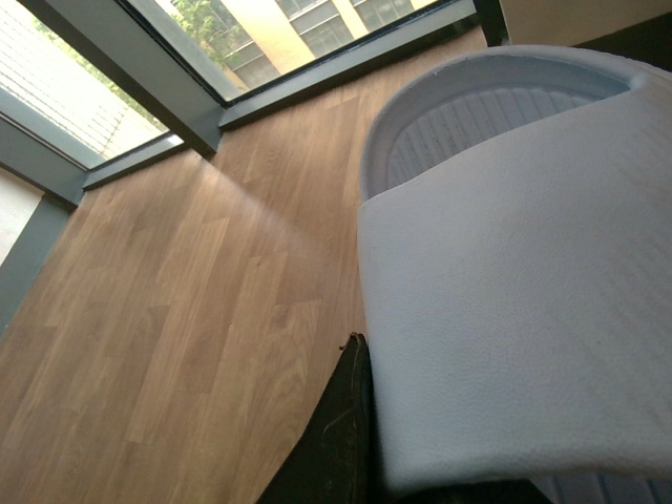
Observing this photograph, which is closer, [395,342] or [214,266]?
[395,342]

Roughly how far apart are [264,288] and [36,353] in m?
0.968

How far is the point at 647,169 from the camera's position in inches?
2.89

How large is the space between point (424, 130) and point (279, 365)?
0.674m

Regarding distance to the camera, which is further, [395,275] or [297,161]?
[297,161]

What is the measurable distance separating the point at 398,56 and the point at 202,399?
924 millimetres

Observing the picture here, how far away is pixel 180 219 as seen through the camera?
1.252 meters

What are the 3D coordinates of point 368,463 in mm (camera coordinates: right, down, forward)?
(5, 31, 62)

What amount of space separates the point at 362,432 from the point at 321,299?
28.08 inches

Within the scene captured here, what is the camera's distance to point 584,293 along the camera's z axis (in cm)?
6.5

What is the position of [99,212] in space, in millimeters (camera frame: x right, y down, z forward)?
(-944, -179, 1667)

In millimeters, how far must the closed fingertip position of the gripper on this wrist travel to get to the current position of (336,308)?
649

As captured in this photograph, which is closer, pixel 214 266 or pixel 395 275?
pixel 395 275

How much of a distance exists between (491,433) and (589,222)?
39 mm

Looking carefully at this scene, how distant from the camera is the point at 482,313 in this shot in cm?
7.0

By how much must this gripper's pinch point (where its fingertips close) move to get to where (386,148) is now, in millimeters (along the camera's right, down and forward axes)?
(8, -56, 31)

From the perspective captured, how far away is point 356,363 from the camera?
7.9cm

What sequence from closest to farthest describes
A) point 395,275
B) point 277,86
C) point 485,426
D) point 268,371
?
point 485,426 < point 395,275 < point 268,371 < point 277,86

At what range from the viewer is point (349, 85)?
3.635 feet

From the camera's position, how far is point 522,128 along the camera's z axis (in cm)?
8.8

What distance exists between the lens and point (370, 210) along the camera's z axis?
10.7 centimetres

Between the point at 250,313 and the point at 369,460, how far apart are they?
2.714 feet

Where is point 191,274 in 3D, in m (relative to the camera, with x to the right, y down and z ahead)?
(-0.365, 0.044, 1.068)

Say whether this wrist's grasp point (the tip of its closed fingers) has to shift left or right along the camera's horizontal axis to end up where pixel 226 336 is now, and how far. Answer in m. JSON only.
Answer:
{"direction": "left", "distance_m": 0.236}

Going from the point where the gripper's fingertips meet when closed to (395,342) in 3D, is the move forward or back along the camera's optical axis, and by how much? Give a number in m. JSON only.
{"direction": "back", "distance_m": 0.023}

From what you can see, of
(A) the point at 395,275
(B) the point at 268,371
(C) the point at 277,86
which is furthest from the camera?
(C) the point at 277,86

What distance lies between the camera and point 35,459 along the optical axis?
3.423ft
